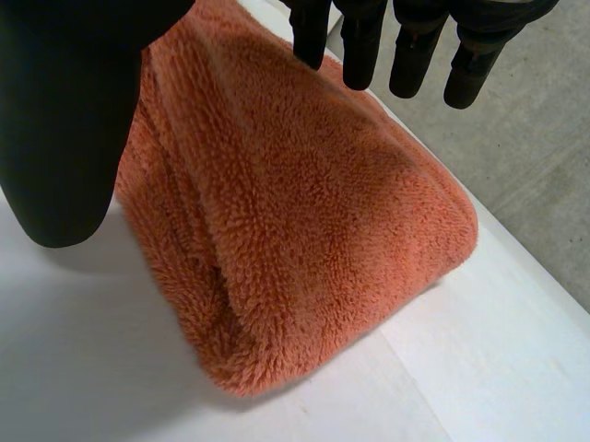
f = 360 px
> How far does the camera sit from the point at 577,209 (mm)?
around 553 millimeters
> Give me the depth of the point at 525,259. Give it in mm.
around 513 millimeters
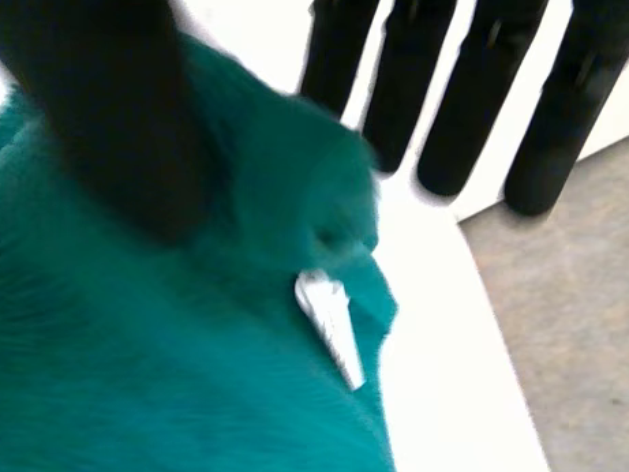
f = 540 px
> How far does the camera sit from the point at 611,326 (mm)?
around 653 millimeters
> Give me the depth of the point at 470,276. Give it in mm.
around 746 millimeters
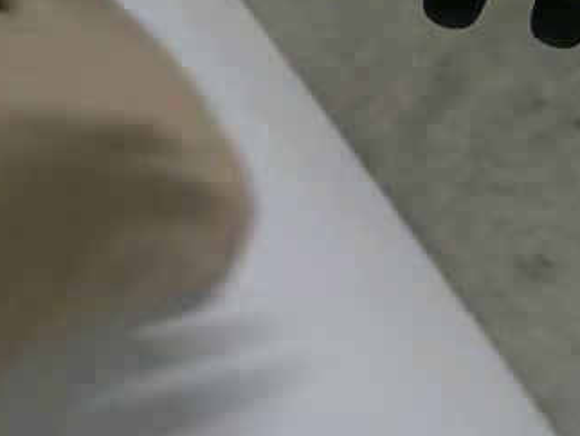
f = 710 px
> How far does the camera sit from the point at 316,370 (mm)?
around 344 millimeters
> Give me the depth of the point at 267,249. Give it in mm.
around 394 millimeters
